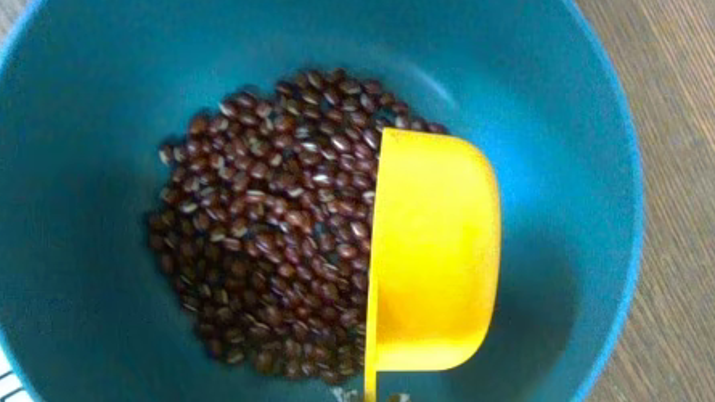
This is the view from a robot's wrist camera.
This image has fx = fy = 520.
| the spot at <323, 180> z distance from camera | 7.5 inches |
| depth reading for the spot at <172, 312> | 7.1 inches |
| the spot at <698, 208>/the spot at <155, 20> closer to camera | the spot at <155, 20> |
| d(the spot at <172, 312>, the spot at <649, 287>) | 8.5 inches |
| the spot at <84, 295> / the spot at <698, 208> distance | 10.6 inches |
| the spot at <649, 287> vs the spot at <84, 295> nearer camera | the spot at <84, 295> |
